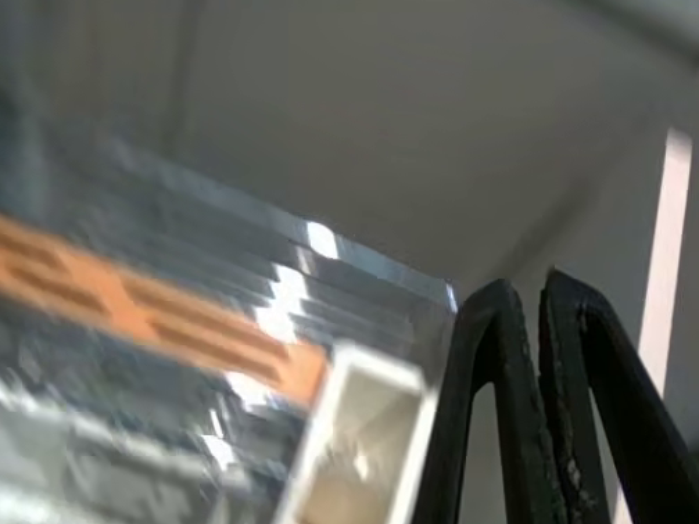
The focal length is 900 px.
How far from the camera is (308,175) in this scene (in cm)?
76.0

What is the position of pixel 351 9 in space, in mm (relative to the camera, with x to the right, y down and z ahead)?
(2, -160, 599)

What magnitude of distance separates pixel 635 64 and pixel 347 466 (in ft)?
1.056

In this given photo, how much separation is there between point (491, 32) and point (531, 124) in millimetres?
86

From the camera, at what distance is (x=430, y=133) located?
0.679 m

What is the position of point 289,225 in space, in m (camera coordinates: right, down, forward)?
(-0.053, -0.031, 0.831)

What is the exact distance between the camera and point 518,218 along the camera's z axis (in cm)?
73.6

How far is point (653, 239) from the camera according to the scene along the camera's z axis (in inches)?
19.26

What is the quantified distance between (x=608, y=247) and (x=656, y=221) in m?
0.071

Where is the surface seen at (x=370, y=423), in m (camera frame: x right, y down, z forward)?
(0.014, 0.111, 0.616)

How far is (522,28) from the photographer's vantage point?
0.573m

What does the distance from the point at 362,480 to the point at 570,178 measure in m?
0.274

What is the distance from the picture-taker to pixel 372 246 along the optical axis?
820mm

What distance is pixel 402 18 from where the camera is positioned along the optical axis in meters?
0.593

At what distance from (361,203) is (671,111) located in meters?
0.278

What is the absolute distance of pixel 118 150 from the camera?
2.583 ft

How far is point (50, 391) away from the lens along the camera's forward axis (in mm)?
660
